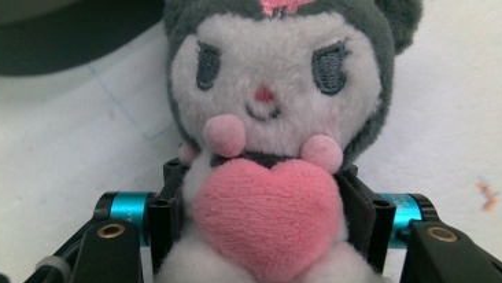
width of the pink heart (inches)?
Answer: 0.9 inches.
